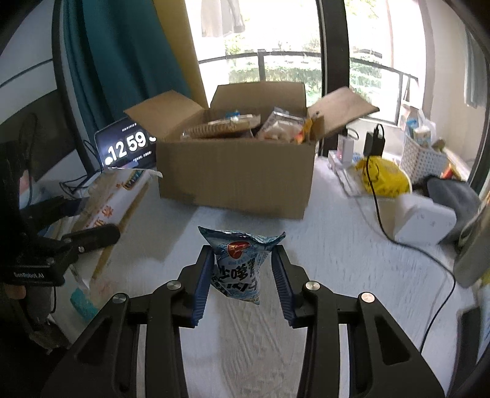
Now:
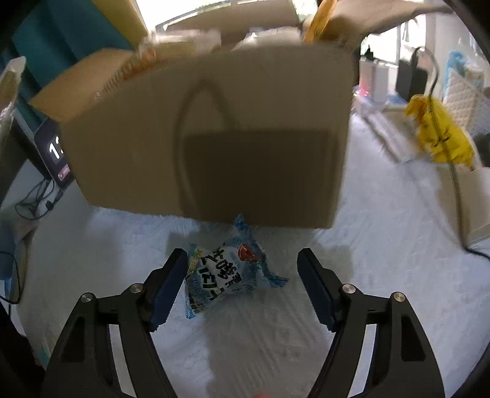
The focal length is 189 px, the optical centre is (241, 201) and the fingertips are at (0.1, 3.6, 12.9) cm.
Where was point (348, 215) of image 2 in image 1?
[313, 218]
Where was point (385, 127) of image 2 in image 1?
[346, 177]
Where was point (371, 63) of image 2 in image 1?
[344, 138]
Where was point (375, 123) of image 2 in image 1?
[340, 175]
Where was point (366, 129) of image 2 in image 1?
[335, 178]
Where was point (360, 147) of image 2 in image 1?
[328, 188]
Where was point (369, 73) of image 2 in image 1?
[341, 144]
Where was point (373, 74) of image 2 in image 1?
[343, 145]
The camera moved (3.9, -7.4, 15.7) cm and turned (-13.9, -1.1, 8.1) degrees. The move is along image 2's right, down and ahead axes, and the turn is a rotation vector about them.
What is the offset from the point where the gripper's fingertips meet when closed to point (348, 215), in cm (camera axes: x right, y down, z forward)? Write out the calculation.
Match in image 1: (313, 218)
Lens distortion: large, but it has little effect on this depth
Corrected for the turn = (313, 218) rotated by (13.9, 1.1, -8.1) degrees = (317, 161)
Parallax in y = 161 − 215 = -54 px
Pixels from centre = 161 − 201 = -40 px
Depth = (focal length × move down − pixels from centre × move ahead) ÷ parallax = (189 × (-7.4) − (-40) × 15.7) ÷ (-54) = (-1398.6 − (-628)) ÷ (-54) = -770.6 ÷ (-54) = 14.3 cm
Right of the camera ≈ 9.2 cm
Down from the camera ≈ 1.3 cm
From the fingertips = (right, down, depth) − fingertips = (9.2, 1.3, 14.3) − (0.1, 3.6, 12.9) = (9.1, -2.3, 1.4) cm
If I closed now, would that point be between the fingertips? no
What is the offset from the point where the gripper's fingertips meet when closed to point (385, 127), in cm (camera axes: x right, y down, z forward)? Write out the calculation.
Match in image 1: (346, 177)
Lens distortion: too large to triangulate
Estimated depth ≈ 16.3 cm
Right of the camera ≈ 17.1 cm
Down from the camera ≈ -8.7 cm
From the fingertips = (right, down, depth) − fingertips = (17.1, -8.7, 16.3) − (0.1, 3.6, 12.9) = (17.0, -12.3, 3.4) cm
If I closed now, would that point be between the fingertips? no
